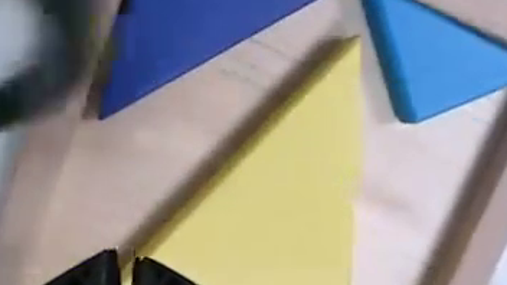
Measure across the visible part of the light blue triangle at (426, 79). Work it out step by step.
Real size ~ 2.8 cm
Opposite edges: (405, 123), (455, 19)
Size in pixels = sqrt((455 - 405)**2 + (123 - 19)**2) = 115 px
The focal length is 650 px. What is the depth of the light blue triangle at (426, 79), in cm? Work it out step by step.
Distance = focal length * real size / size in pixels = 650 * 2.8 / 115 = 15.8 cm
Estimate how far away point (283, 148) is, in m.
0.170
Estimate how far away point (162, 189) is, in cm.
17.2
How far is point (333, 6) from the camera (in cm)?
16.7
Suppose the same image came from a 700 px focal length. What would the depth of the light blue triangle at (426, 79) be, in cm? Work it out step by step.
Distance = focal length * real size / size in pixels = 700 * 2.8 / 115 = 17.0 cm
